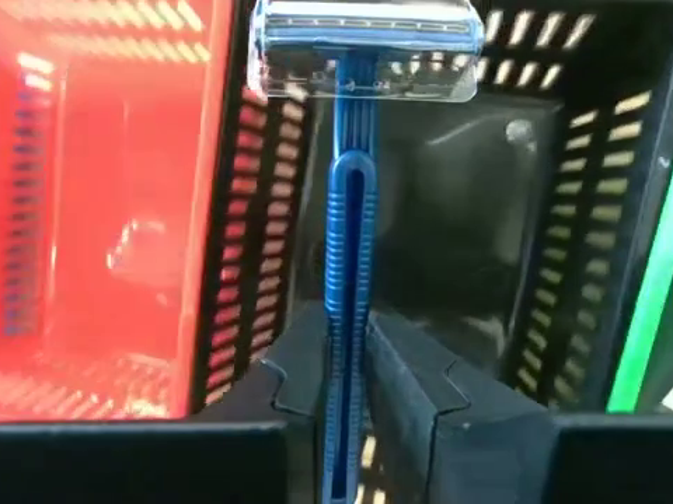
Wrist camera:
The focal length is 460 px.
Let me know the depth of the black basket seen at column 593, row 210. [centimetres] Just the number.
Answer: 12.3
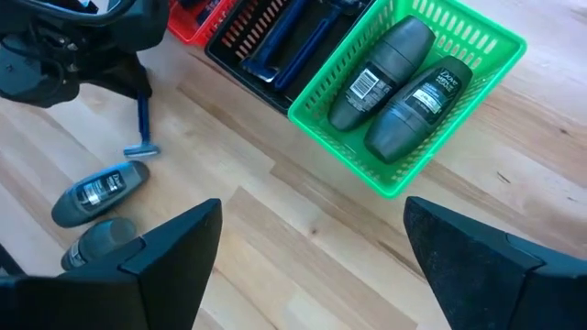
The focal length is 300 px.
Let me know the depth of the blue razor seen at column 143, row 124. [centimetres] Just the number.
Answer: 35.7
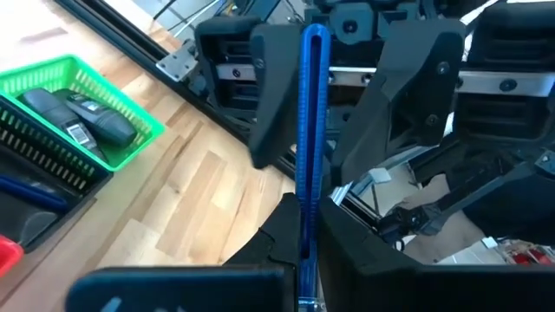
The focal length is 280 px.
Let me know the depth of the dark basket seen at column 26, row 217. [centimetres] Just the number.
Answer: 28.0
